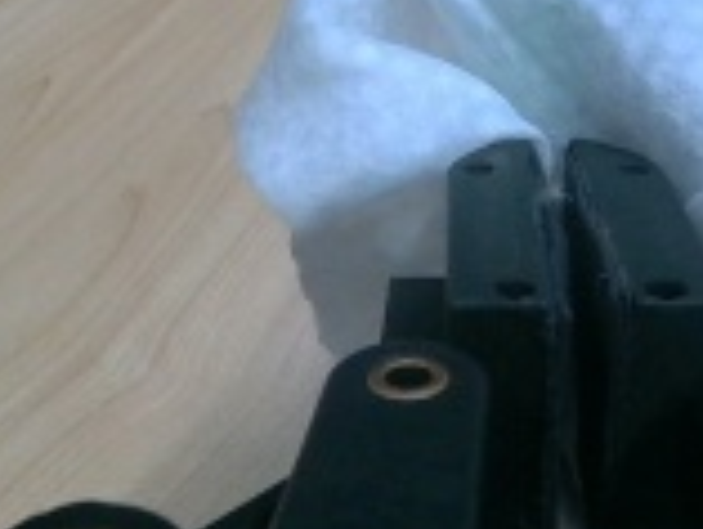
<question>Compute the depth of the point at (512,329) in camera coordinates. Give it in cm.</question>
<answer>Roughly 7.8cm.</answer>
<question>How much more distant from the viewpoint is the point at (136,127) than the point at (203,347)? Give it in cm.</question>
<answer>Roughly 5.3cm.</answer>
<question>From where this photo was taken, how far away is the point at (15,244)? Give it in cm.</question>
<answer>Roughly 29.8cm.</answer>
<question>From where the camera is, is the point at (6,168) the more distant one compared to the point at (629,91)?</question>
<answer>Yes.</answer>
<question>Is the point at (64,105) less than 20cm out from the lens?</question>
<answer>No.</answer>
